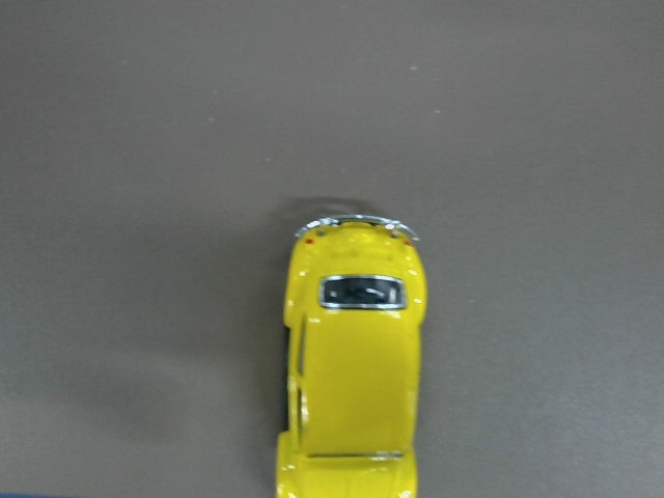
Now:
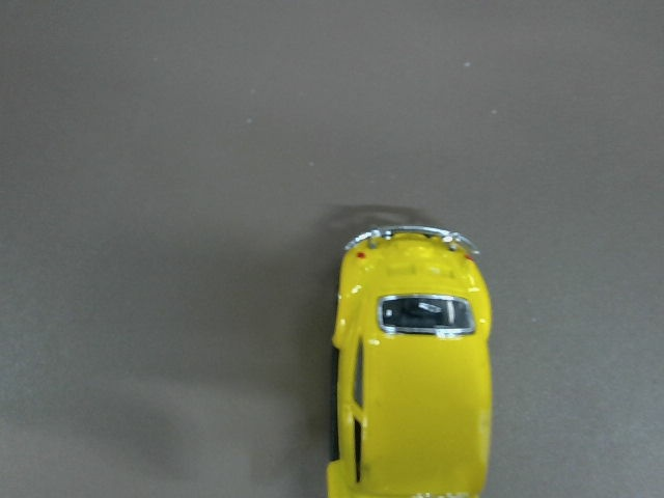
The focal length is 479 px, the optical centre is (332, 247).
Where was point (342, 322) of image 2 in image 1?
[290, 302]
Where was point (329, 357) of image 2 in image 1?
[281, 336]
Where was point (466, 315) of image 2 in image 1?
[400, 293]
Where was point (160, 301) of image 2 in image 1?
[128, 284]
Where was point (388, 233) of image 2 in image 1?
[335, 222]
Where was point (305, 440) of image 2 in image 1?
[262, 411]
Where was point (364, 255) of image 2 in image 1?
[312, 241]
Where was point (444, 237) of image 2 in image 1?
[386, 224]
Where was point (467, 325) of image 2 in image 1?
[400, 301]
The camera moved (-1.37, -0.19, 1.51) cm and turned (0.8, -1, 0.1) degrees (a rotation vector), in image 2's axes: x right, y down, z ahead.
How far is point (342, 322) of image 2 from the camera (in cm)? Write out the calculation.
Match in image 1: (290, 302)
Lens distortion: small
With the camera's turn undone = (290, 302) rotated by (-0.8, 1, -0.1) degrees = (298, 309)
Shift in x = 298 − 342 = -44 px
Pixels from centre = 298 − 332 = -34 px
Depth = (focal length × move right − pixels from centre × move ahead) ÷ shift = (479 × (-1.37) − (-34) × 1.51) ÷ (-44) = (-656.23 − (-51.34)) ÷ (-44) = -604.89 ÷ (-44) = 13.7 cm
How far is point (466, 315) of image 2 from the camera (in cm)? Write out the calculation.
Match in image 1: (400, 293)
Lens distortion: small
With the camera's turn undone = (400, 293) rotated by (-0.8, 1, -0.1) degrees = (409, 300)
Shift in x = 409 − 466 = -57 px
Pixels from centre = 409 − 332 = 77 px
Depth = (focal length × move right − pixels from centre × move ahead) ÷ shift = (479 × (-1.37) − 77 × 1.51) ÷ (-57) = (-656.23 − 116.27) ÷ (-57) = -772.5 ÷ (-57) = 13.6 cm
